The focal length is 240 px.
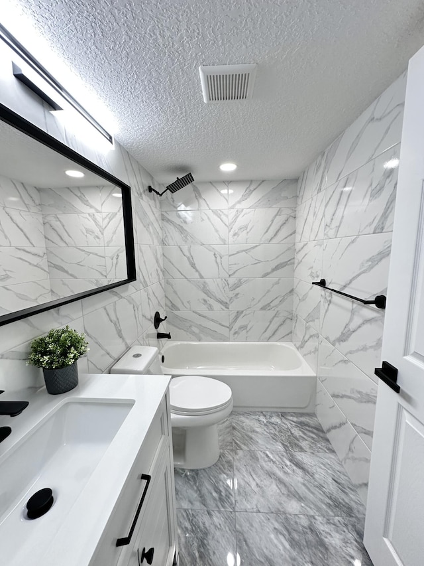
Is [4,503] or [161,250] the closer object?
[4,503]

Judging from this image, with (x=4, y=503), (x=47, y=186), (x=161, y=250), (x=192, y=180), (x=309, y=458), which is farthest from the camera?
(x=161, y=250)

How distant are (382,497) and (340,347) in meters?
0.80

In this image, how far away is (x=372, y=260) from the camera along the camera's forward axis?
1.27 meters

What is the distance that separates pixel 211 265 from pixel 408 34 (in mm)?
2106

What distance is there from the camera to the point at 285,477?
1.59 m

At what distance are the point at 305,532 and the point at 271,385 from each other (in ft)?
3.25

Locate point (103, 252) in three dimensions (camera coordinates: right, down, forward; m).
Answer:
(-0.64, -0.18, 1.43)

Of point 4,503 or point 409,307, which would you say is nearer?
point 4,503

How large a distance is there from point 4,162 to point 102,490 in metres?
1.03

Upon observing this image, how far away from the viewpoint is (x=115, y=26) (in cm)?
79

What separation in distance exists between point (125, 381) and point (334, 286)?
4.75 ft

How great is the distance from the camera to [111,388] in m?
1.01

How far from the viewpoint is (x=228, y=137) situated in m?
1.60

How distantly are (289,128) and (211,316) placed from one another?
1938mm

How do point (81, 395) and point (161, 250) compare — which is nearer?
point (81, 395)

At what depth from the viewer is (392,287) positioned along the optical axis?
0.92m

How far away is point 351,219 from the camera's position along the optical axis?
4.87 feet

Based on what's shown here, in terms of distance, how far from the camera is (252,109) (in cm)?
129

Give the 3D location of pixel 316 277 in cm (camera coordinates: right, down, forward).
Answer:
(88, -4, 204)

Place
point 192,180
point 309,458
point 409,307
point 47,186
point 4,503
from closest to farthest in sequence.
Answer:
1. point 4,503
2. point 409,307
3. point 47,186
4. point 309,458
5. point 192,180

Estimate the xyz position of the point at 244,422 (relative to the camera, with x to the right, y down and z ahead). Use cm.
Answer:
(29, 122, 212)

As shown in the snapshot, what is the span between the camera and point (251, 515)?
1363 mm
